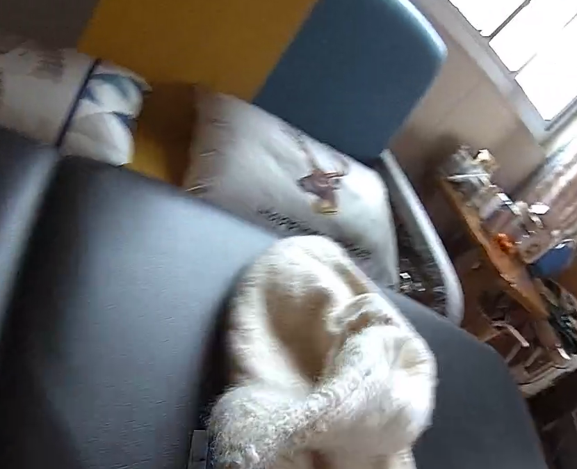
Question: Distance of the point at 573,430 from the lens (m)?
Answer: 2.101 meters

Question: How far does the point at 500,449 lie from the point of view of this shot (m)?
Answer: 0.525 meters

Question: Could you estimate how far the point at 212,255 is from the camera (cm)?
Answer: 39.1 centimeters

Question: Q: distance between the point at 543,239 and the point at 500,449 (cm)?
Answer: 123.7 centimeters

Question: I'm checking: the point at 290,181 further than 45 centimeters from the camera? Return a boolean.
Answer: true

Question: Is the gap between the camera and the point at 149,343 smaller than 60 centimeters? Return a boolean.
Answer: true

